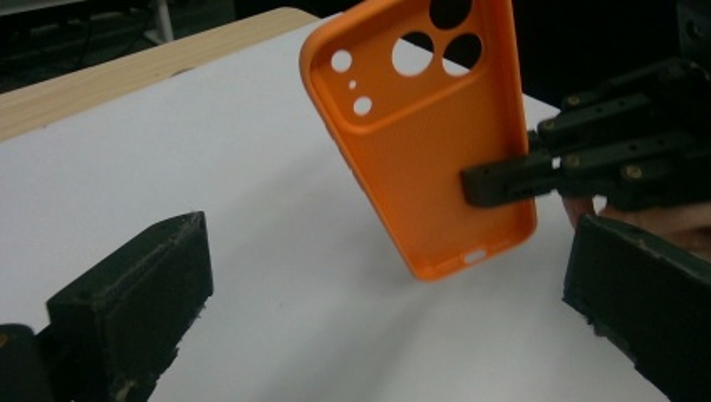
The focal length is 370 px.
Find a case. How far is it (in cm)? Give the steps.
Location: (420, 151)
Opposite edges: (339, 147), (524, 126)
Size in pixels = sqrt((524 - 339)^2 + (147 - 126)^2) = 186 px
Real size: about 8.3 cm
Depth = focal length * real size / size in pixels = 370 * 8.3 / 186 = 16.5 cm
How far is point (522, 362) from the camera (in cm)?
21.9
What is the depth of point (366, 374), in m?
0.200
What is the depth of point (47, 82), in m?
0.356
